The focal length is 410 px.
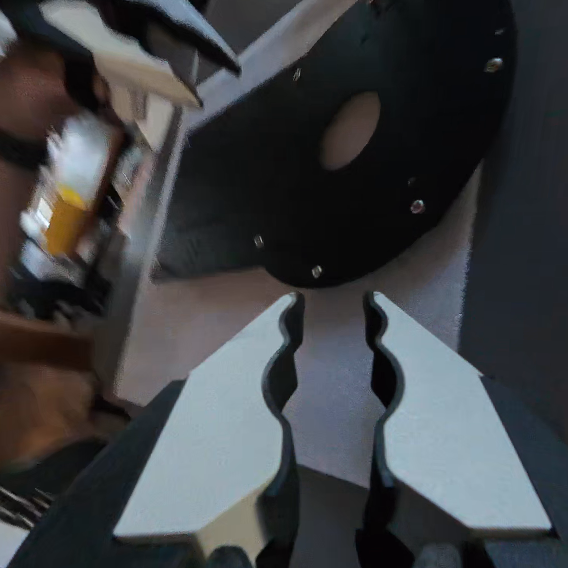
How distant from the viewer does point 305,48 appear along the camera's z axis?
26.8 centimetres

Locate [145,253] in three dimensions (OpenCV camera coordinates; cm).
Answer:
(-12.1, -2.4, 39.8)

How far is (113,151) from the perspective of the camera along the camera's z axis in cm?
216.3

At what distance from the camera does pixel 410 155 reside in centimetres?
16.3

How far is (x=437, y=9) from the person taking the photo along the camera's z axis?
17.8 cm

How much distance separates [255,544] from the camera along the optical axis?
0.225 ft

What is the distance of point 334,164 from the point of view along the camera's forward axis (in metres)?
0.205

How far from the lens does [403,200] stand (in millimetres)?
158

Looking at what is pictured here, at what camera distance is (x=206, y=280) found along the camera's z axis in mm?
284

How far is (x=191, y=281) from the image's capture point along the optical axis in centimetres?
30.0
